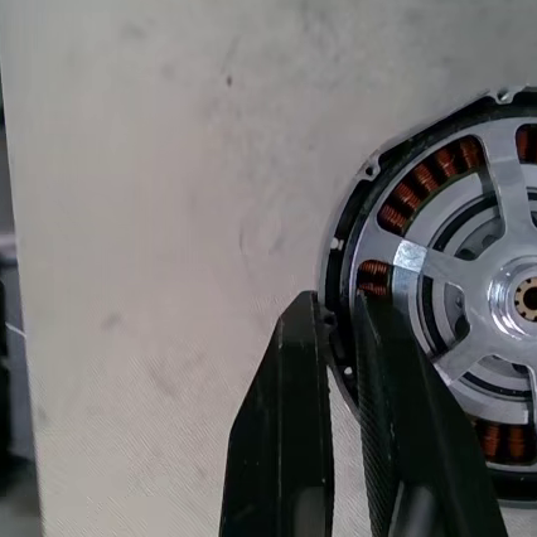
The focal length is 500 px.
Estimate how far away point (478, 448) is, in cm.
6.5
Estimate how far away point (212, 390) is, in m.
0.18
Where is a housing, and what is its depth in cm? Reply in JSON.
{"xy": [354, 203], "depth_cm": 9.7}
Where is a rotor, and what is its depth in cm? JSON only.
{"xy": [535, 298], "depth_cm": 9.0}
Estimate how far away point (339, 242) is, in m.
0.10
